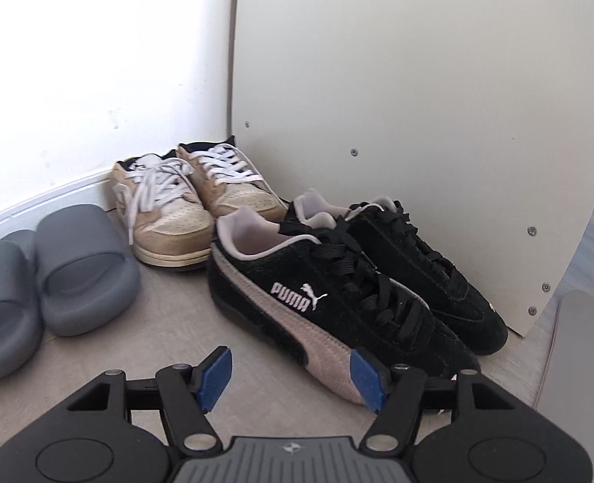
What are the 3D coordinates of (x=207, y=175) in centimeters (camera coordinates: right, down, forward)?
(-11.7, -8.9, 39.2)

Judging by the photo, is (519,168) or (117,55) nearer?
(519,168)

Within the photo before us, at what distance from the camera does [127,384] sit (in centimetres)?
7.6

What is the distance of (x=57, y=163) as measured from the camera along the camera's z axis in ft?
1.182

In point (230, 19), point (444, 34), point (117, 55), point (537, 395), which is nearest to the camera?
point (537, 395)

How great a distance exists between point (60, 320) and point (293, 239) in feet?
0.724

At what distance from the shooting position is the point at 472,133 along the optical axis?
0.264m

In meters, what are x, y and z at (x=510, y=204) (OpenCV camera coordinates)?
(0.214, -0.044, 0.256)

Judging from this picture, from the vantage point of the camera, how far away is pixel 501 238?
272mm

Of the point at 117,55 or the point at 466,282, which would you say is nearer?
the point at 466,282

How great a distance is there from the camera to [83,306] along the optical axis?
222 mm

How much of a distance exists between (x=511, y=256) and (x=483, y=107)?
0.510 feet

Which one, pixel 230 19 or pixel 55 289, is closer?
pixel 55 289

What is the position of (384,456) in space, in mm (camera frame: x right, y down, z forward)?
(18, 42, 48)

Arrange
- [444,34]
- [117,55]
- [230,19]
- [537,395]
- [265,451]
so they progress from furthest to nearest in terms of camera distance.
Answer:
[230,19] > [117,55] > [444,34] > [537,395] > [265,451]

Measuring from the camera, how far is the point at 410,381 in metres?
0.079

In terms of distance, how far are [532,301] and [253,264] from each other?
292mm

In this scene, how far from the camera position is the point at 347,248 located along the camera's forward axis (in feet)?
0.726

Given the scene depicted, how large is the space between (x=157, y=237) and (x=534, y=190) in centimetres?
39.3

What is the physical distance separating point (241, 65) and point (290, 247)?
428 millimetres

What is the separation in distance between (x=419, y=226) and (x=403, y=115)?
0.432 feet

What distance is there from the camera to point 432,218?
0.330 metres

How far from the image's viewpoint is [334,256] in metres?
0.212
